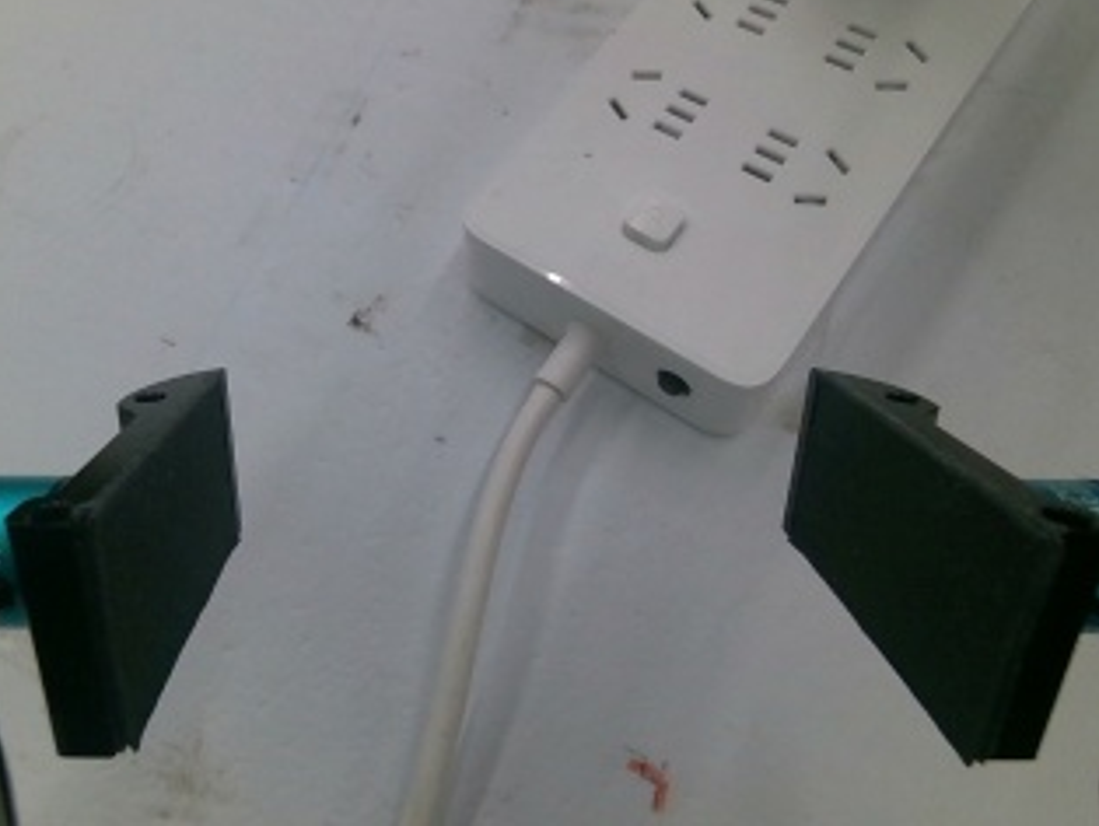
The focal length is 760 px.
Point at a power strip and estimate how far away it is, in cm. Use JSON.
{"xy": [677, 215], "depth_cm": 18.1}
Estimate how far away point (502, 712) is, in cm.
17.5
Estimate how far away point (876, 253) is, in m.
0.207
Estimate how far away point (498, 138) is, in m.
0.238
